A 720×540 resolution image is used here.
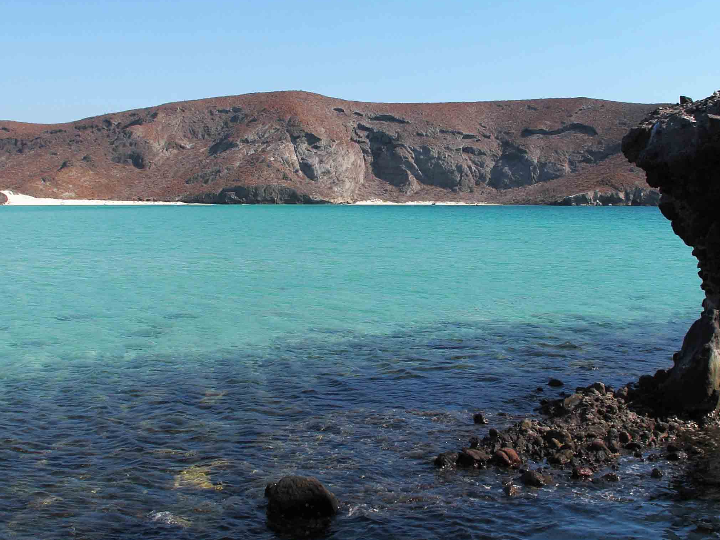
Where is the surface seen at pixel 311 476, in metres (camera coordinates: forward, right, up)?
(8.89, -0.54, -2.31)

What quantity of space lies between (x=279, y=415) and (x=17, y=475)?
377 centimetres

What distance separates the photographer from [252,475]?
9.23m

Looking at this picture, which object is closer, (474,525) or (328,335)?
(474,525)

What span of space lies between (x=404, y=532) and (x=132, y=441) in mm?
4483

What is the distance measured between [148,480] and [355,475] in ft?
7.72

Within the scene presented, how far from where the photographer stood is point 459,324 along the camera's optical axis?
19.8 m

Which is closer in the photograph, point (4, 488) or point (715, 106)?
point (4, 488)

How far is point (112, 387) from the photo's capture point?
13650 millimetres

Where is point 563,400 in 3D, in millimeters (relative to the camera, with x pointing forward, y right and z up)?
(11433, 2958, -1895)

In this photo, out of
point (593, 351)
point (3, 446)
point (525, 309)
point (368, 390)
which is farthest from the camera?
point (525, 309)

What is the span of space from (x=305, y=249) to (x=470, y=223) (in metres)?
34.9

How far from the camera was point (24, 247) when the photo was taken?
43.6 m

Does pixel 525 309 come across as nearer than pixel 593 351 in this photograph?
No

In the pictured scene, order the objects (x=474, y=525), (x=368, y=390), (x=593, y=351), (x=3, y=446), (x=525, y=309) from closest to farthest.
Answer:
1. (x=474, y=525)
2. (x=3, y=446)
3. (x=368, y=390)
4. (x=593, y=351)
5. (x=525, y=309)

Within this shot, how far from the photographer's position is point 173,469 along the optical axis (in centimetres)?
942

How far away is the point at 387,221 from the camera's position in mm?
78271

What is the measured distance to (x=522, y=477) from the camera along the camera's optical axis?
8990 mm

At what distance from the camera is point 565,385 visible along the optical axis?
13452 mm

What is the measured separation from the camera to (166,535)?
7601 millimetres

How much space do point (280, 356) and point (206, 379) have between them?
7.73ft

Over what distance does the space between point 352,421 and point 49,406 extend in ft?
15.8

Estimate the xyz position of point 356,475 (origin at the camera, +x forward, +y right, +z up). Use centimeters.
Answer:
(919, -4, -238)
